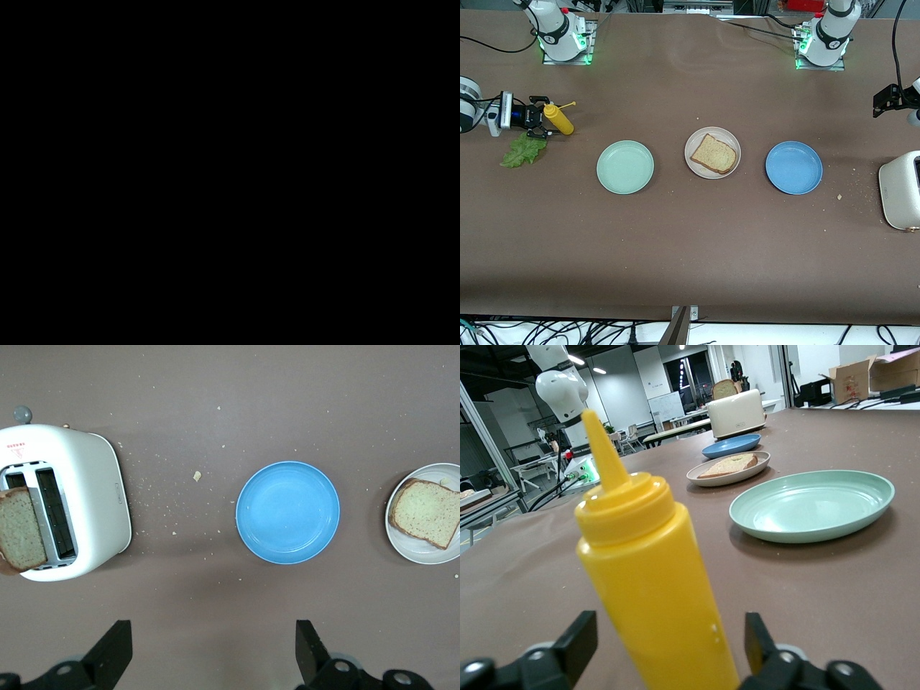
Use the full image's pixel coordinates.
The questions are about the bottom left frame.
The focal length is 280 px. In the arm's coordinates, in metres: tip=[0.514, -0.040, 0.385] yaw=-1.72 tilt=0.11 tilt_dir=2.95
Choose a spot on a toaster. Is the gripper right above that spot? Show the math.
Toaster: pixel (80, 504)
Where the gripper would land: (227, 511)
Error right in the picture ~ -0.202 m
Error up in the picture ~ 0.044 m
Picture right, in the arm's axes = (cos(yaw), sin(yaw)) = (cos(-1.72), sin(-1.72)) = (-0.149, -0.989)
Picture up, in the arm's axes = (-sin(yaw), cos(yaw)) = (0.989, -0.149)
Move = error right * picture right + error up * picture up = -0.202 * (-0.149, -0.989) + 0.044 * (0.989, -0.149) = (0.074, 0.193) m
Goal = tip + move = (0.514, -0.040) + (0.074, 0.193) = (0.588, 0.153) m
Distance to move = sqrt(0.074**2 + 0.193**2) = 0.207 m
Lined up (within 0.02 m)? 0.207 >= 0.02, so no
